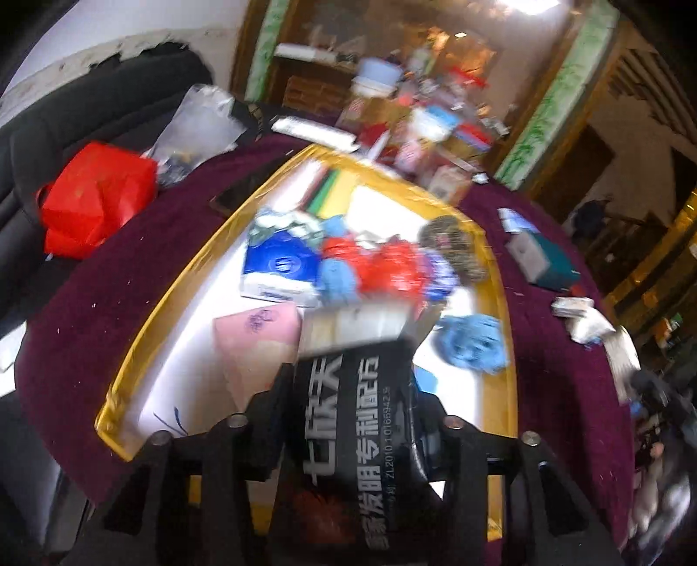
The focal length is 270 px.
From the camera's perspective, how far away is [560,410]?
220 mm

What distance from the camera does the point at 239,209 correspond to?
6.55 inches

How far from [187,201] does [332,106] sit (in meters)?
1.18

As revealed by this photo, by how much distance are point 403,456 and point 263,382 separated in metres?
0.08

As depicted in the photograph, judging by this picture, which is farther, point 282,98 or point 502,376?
point 282,98

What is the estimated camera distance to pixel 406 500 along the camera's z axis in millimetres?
65

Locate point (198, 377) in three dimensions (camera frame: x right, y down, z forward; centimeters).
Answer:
(-8.4, 4.5, 13.5)

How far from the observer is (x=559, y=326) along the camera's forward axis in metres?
0.32

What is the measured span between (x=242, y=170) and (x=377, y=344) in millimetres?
274

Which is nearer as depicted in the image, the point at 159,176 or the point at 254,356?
the point at 254,356

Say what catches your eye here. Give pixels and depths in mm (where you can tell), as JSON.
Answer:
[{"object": "blue pack", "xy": [279, 265], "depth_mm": 170}, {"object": "pink pack", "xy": [257, 335], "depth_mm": 138}, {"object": "gold-rimmed white tray", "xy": [148, 330], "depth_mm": 105}, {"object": "red bag", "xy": [96, 195]}]

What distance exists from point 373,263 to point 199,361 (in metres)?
0.14

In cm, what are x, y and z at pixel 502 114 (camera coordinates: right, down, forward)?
(80.0, -93.8, 92.4)

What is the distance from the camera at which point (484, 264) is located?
26.1 centimetres

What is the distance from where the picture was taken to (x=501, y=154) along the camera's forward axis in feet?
3.22

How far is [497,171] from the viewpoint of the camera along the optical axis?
3.478 feet

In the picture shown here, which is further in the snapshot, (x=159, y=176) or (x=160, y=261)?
(x=159, y=176)

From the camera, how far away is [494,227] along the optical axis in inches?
16.22
